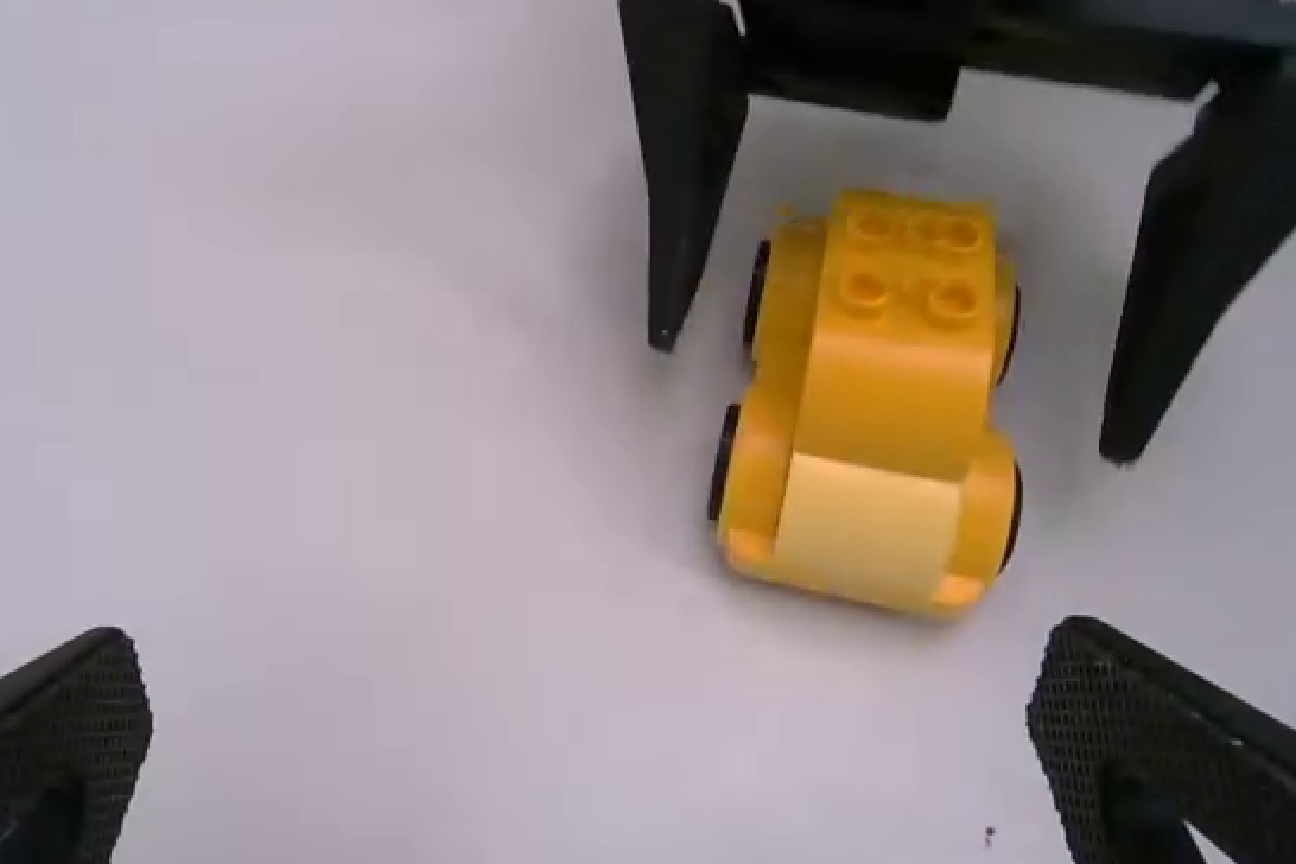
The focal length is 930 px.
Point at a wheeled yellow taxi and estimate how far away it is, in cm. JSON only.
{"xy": [900, 397], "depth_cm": 16.6}
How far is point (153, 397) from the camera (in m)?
0.239
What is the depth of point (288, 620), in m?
0.204
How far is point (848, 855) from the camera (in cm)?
17.3
